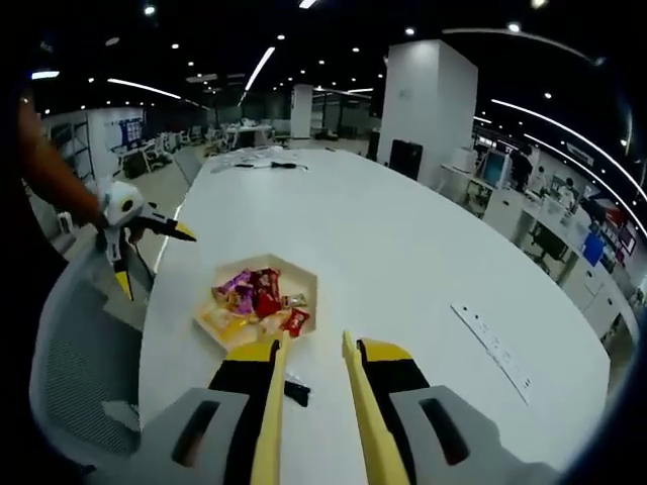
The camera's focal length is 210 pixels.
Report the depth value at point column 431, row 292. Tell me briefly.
Around 0.40 metres.

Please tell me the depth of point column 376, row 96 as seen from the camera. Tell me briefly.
The depth is 2.89 metres.

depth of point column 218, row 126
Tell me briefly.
Point column 218, row 126 sits about 4.99 metres away.

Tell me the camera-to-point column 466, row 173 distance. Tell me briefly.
About 1.95 metres.

